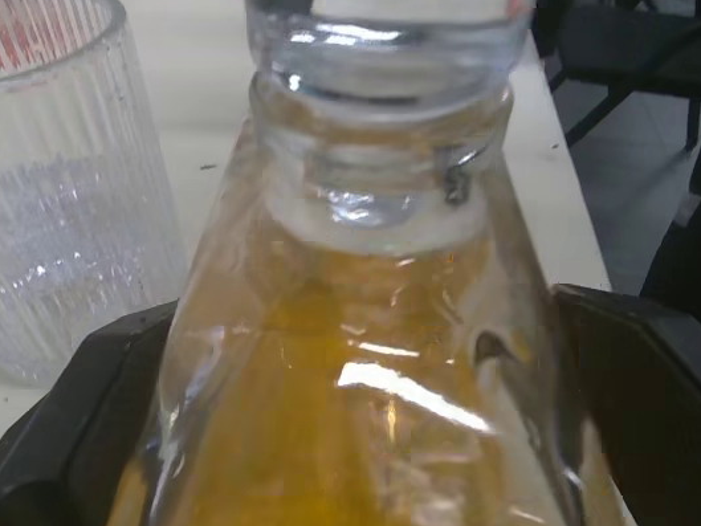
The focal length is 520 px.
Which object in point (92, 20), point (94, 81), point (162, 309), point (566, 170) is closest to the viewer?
point (162, 309)

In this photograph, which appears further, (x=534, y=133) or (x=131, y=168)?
(x=534, y=133)

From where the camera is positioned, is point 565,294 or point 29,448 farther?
point 565,294

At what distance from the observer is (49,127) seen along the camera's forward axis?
10.6 centimetres

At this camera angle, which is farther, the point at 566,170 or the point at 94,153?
the point at 566,170

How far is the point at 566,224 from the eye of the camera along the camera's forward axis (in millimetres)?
212

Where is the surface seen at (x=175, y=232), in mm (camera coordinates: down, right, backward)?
(-9, -54, -159)

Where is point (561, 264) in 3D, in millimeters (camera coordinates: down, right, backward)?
(0, 77, -196)

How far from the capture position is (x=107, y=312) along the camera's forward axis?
0.14 m

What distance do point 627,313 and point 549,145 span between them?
0.19 meters

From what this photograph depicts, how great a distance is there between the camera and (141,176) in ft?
0.43

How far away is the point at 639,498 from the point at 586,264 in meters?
0.14

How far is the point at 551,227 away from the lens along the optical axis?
0.21m

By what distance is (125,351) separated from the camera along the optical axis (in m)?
0.07

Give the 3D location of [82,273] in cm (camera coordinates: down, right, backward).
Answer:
(0.3, -6.9, -13.1)

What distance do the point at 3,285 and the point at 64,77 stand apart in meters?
0.06

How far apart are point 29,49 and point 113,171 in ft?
0.18

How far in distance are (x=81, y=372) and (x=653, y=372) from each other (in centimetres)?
7.5

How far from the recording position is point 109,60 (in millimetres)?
111

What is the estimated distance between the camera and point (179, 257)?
16.2 cm

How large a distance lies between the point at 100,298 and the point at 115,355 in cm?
7.9

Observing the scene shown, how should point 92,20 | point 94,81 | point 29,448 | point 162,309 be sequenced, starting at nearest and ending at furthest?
point 29,448 → point 162,309 → point 94,81 → point 92,20

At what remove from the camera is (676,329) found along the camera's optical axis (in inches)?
2.86
